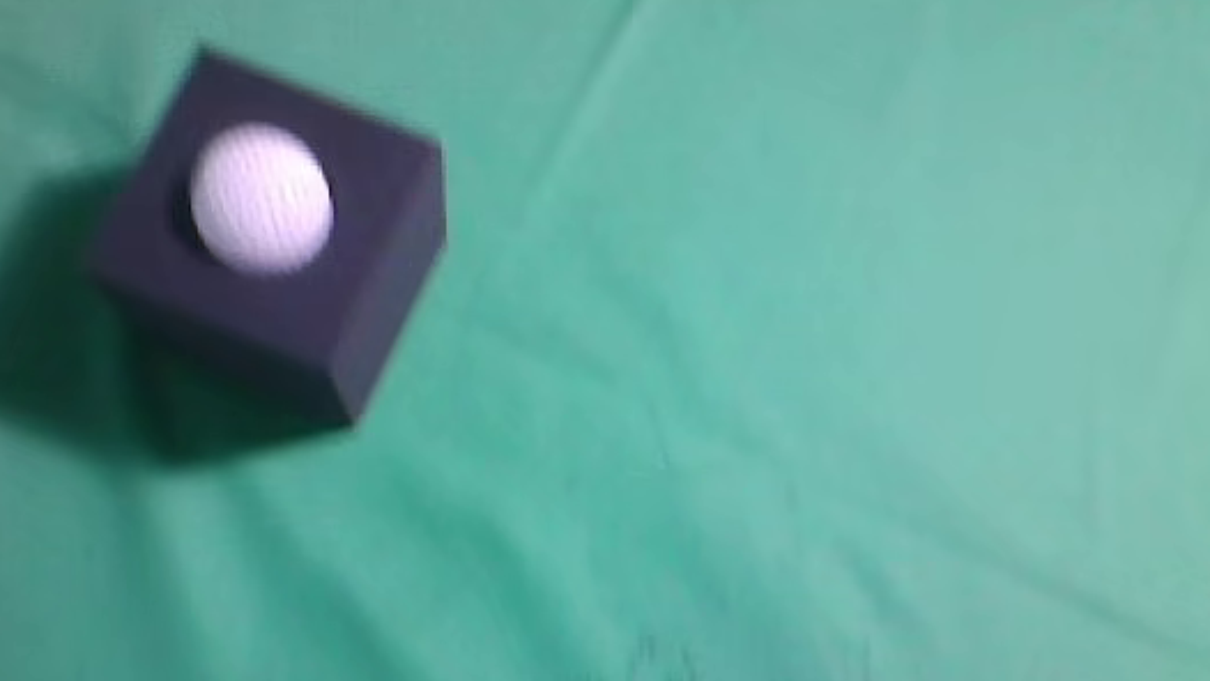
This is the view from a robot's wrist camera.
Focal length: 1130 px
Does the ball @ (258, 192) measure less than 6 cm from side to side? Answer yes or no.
Yes

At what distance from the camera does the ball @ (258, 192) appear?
32.2 cm

